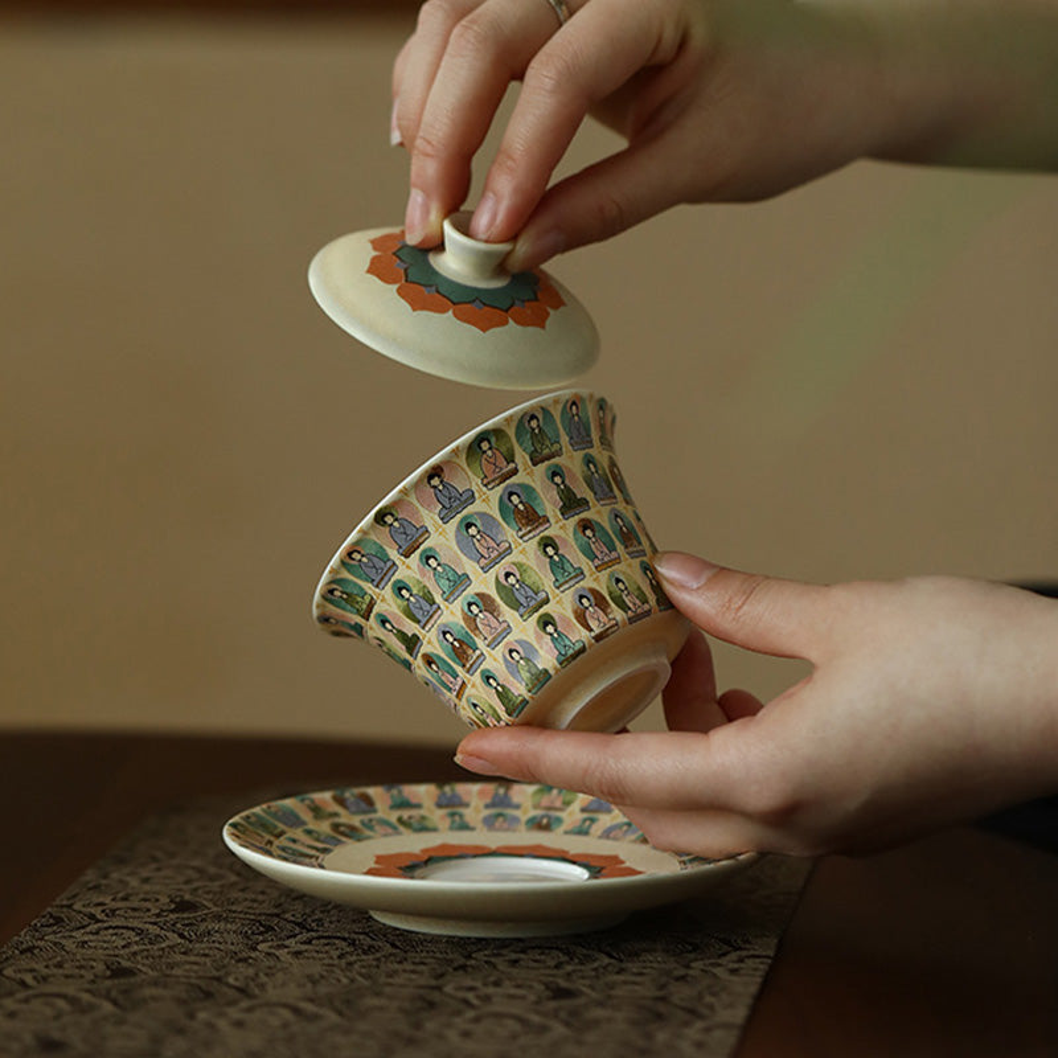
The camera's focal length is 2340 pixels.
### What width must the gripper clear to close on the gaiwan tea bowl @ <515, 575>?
80 millimetres

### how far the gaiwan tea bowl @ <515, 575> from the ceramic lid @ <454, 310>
63 millimetres

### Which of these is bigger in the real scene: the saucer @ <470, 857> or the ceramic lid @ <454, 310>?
the saucer

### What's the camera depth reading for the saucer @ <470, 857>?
597 millimetres

